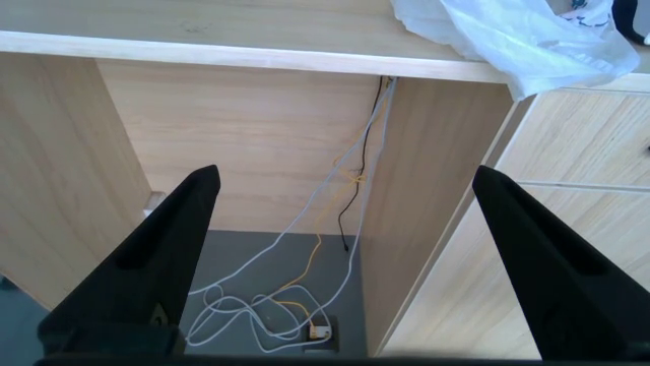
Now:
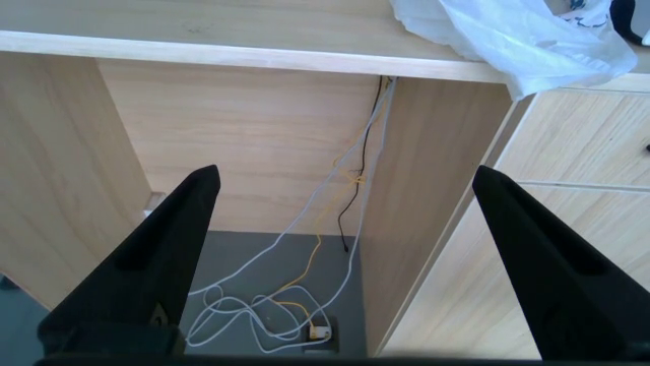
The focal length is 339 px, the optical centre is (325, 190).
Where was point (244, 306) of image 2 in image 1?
[244, 306]
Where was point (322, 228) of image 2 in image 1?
[322, 227]
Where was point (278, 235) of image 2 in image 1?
[279, 234]
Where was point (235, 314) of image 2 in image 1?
[235, 314]
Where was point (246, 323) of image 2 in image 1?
[246, 323]
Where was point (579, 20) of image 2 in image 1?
[581, 20]
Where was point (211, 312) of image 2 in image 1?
[211, 312]
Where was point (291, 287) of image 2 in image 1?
[292, 286]
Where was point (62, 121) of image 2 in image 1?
[61, 121]
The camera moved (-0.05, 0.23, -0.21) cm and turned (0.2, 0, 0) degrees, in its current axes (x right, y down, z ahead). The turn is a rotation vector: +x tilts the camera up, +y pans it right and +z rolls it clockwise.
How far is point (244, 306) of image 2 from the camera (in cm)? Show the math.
Same point in image 1: (244, 306)
Lens distortion: small
With the camera's turn undone = (244, 306) rotated by (-0.2, 0, 0) degrees = (244, 307)
Disparity in y = 307 - 306 = 1 px, too small to triangulate
Depth: about 115.2 cm
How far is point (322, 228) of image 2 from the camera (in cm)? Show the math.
Same point in image 1: (322, 227)
Lens distortion: small
With the camera's turn undone = (322, 227) rotated by (-0.2, 0, 0) degrees = (322, 228)
Disparity in x = 322 - 322 = 0 px, too small to triangulate
Depth: about 129.6 cm
